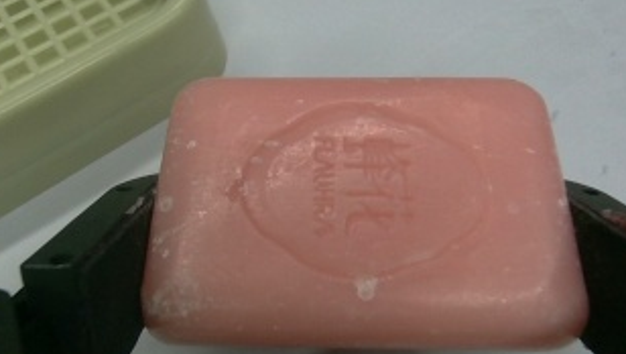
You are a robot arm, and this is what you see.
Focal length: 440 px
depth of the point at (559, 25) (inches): 6.4
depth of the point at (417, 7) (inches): 6.5
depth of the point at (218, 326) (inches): 2.7
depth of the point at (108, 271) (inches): 2.6
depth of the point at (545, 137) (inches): 3.2
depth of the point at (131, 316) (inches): 2.8
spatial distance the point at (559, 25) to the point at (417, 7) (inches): 2.0
